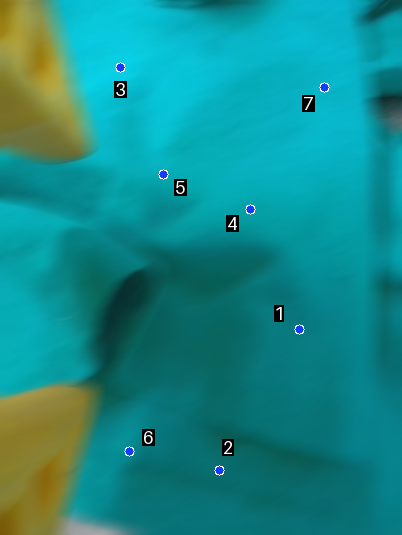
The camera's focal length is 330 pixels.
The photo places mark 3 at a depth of 16 centimeters.
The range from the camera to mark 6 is 11 centimeters.
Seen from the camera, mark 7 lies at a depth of 13 centimeters.
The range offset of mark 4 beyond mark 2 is 2 centimeters.
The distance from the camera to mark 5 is 14 centimeters.
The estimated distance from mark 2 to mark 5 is 11 centimeters.
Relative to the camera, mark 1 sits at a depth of 11 centimeters.
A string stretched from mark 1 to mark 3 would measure 15 centimeters.
